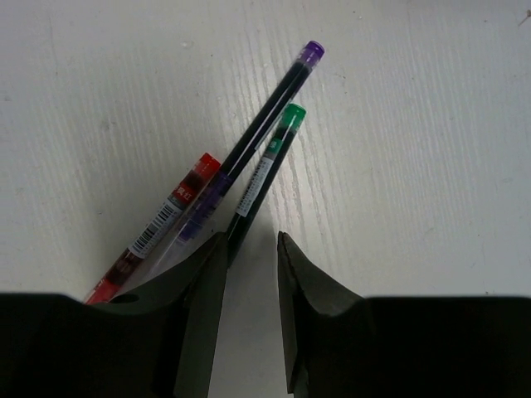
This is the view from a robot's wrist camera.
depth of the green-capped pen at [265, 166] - 15.5 cm
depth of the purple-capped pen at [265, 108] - 15.6 cm
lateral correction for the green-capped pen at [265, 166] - right 0.6 cm
